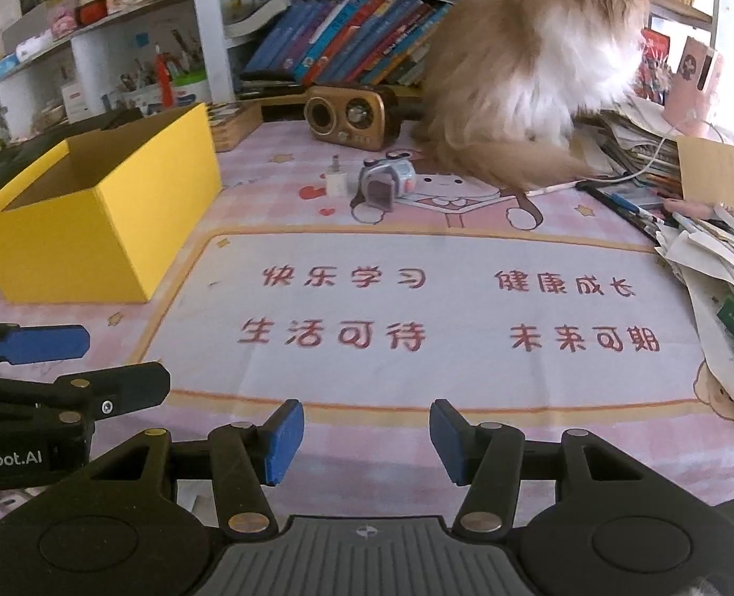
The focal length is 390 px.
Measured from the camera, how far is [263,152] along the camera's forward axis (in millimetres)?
548

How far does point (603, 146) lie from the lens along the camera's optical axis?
0.545 meters

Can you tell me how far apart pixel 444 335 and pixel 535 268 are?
4.70 inches

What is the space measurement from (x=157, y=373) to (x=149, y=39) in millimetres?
1109

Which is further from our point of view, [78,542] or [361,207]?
[361,207]

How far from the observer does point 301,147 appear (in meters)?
0.551

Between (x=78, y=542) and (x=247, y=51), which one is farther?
(x=247, y=51)

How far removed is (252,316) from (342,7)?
0.616 meters

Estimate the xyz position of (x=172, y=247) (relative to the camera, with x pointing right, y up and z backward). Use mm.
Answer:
(-191, 51, -354)

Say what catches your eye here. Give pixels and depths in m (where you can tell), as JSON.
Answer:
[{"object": "yellow cardboard box", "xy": [98, 210], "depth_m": 0.243}, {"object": "small white charger plug", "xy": [335, 179], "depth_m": 0.413}, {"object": "clear-cased pencil sharpener", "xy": [387, 179]}, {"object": "fluffy ginger-and-white cat", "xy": [527, 73], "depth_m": 0.402}, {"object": "wooden retro radio", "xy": [350, 116], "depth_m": 0.494}]

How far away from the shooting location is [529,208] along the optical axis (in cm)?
40.6

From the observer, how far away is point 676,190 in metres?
0.415

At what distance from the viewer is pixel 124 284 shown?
29.7 centimetres

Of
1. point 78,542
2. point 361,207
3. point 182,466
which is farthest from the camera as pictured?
point 361,207

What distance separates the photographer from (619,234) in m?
0.371

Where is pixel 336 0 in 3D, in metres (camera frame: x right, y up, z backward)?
(-0.053, 0.545, -0.571)

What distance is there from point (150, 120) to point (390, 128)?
1.036 feet

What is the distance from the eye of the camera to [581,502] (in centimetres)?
5.5
